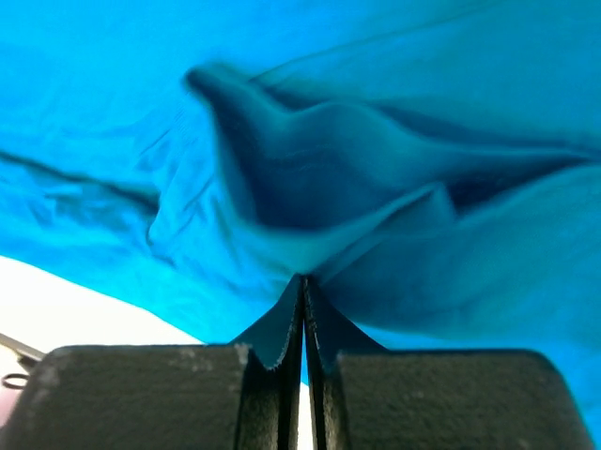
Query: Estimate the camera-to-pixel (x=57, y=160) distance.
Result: 17 cm.
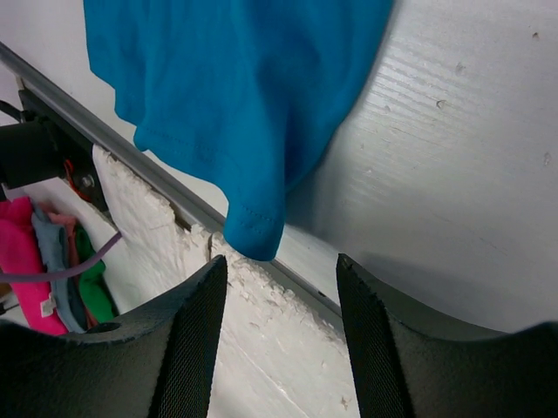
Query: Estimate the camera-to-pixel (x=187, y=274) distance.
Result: 27 cm.
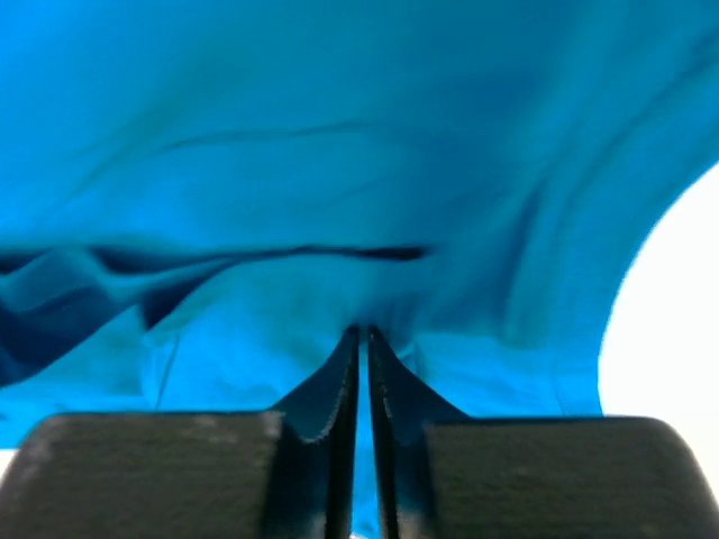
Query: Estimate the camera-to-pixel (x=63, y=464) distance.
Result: 3 cm.
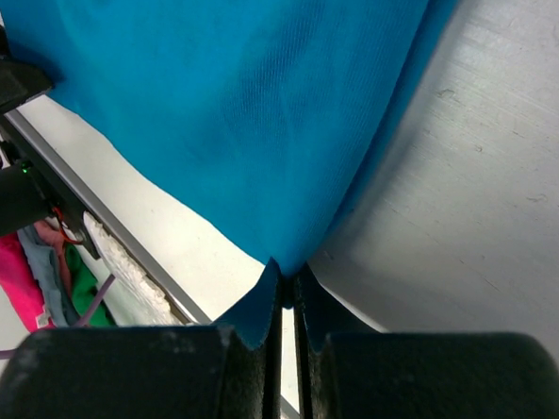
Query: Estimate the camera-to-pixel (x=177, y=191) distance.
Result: 17 cm.
